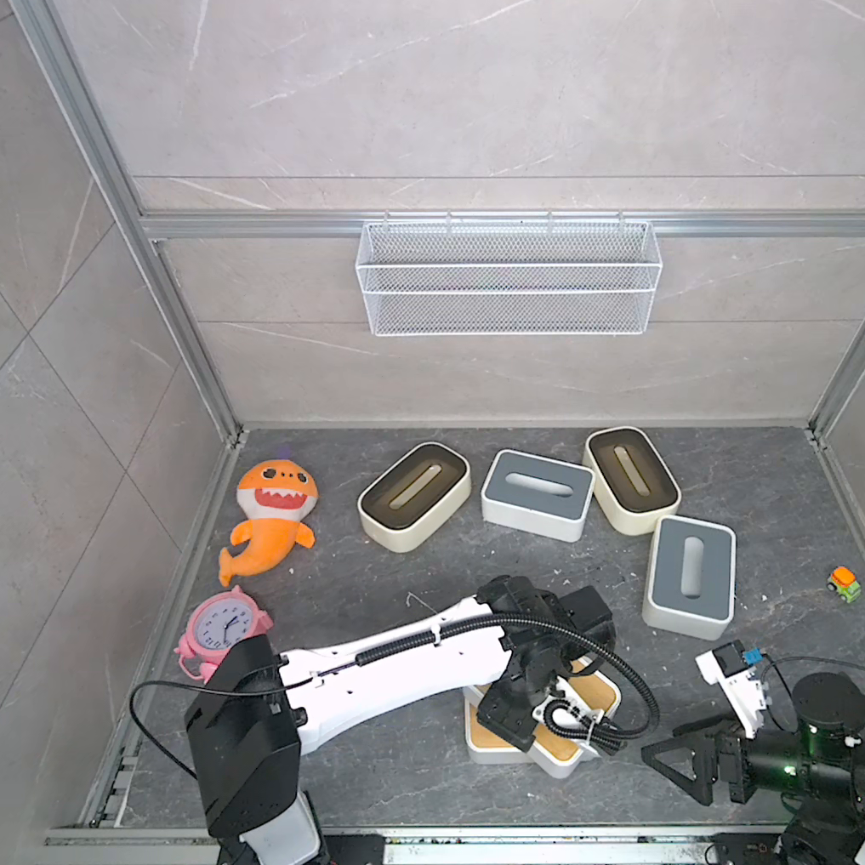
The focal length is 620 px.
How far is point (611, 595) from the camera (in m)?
0.994
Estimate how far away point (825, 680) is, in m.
0.566
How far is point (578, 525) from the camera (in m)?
1.036
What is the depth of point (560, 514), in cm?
102.2
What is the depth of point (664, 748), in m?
0.631
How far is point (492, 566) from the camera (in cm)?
103.3
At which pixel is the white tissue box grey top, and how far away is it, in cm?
(693, 568), 99.8 cm
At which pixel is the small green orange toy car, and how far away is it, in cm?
(845, 582), 98.1 cm
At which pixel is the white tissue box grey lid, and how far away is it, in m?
(553, 495), 1.049 m
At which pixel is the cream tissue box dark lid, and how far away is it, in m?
(402, 508), 1.025 m
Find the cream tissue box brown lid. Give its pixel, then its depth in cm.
(635, 486), 106.0 cm
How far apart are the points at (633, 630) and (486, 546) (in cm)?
27.5
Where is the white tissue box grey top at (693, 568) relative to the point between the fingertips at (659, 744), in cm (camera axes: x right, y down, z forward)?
13.5, -15.1, 31.0
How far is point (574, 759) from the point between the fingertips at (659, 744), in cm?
10.2
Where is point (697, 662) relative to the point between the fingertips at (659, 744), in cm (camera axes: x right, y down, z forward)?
3.3, -9.9, -2.6
